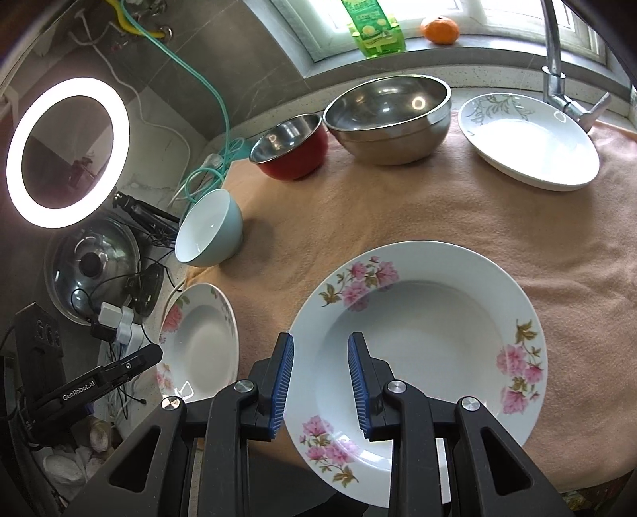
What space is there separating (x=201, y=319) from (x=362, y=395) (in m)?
0.274

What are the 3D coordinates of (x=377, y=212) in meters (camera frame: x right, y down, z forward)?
(0.057, -0.063, 0.234)

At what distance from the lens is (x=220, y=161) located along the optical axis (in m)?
0.483

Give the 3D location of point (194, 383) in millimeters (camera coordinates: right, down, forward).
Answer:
(-162, 139, 267)

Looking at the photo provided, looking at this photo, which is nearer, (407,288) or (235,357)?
(407,288)

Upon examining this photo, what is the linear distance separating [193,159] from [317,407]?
26.23 inches

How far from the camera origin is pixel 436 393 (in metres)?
0.150

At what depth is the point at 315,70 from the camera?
385 mm

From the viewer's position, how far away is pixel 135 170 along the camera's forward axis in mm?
416

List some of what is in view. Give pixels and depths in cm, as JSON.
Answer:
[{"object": "towel", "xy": [378, 223], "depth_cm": 22.8}, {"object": "pink-flower plate", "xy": [430, 318], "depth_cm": 17.0}]

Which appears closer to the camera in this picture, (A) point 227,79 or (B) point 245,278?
(B) point 245,278

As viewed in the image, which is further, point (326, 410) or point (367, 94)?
point (367, 94)

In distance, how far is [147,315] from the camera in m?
0.455

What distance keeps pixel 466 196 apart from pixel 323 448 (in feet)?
0.815

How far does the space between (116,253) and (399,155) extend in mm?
694

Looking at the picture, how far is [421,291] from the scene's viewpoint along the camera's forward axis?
0.571ft

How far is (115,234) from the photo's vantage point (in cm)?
49.7

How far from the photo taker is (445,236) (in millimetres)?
195
